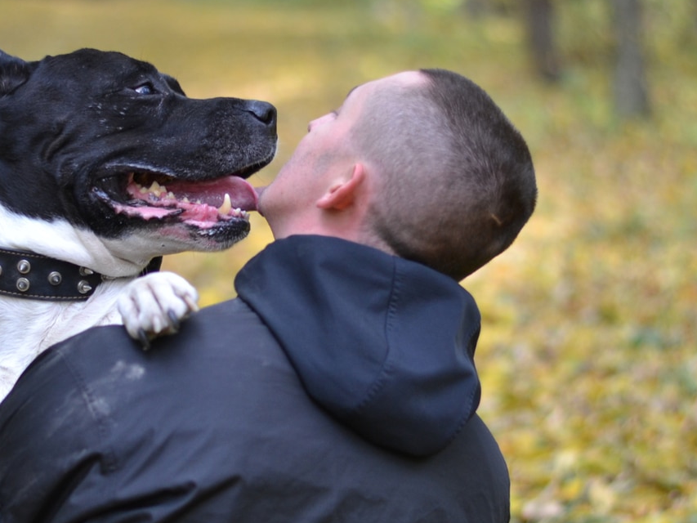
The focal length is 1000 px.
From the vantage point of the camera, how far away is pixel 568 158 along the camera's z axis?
10637 millimetres

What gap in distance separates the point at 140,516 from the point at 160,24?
26.6 meters

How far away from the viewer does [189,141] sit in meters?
2.77

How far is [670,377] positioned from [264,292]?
13.2ft

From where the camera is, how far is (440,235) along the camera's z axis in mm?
1938

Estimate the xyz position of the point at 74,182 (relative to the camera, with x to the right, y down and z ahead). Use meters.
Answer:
(-0.71, -0.21, 2.57)

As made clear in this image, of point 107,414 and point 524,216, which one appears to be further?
point 524,216

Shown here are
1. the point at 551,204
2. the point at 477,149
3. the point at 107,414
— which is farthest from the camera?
the point at 551,204

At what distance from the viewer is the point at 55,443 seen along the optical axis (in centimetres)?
162

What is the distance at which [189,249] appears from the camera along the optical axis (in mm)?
2624

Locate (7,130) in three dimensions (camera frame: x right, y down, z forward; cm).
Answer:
(-90, -35, 260)

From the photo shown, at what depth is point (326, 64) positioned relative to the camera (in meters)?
19.4

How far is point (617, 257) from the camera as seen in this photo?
24.0ft

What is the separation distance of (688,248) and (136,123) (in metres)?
5.42

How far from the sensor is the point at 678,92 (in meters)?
13.1

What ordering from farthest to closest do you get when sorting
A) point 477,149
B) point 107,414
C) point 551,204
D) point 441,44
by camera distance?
point 441,44 → point 551,204 → point 477,149 → point 107,414

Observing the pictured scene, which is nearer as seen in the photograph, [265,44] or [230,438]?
[230,438]

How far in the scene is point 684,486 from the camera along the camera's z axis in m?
4.28

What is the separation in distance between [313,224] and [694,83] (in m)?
12.8

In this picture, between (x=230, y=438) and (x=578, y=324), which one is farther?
(x=578, y=324)

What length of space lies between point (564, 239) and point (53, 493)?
6743 mm

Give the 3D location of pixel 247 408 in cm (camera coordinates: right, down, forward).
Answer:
(-17, 24, 166)

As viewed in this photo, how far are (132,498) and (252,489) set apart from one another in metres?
0.19
